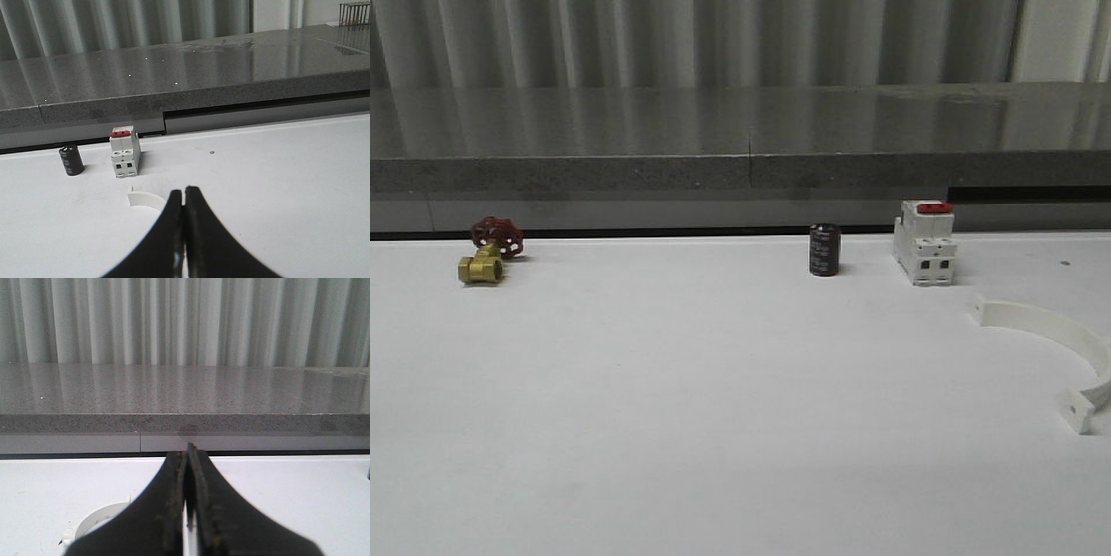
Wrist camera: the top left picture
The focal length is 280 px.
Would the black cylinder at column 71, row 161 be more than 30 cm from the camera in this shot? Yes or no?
Yes
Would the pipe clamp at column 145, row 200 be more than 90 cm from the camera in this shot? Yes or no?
No
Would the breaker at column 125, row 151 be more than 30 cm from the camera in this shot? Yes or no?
Yes
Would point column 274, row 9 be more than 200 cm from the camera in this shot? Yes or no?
No
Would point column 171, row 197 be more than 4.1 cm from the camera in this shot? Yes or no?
Yes
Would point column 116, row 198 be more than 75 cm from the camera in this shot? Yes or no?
No
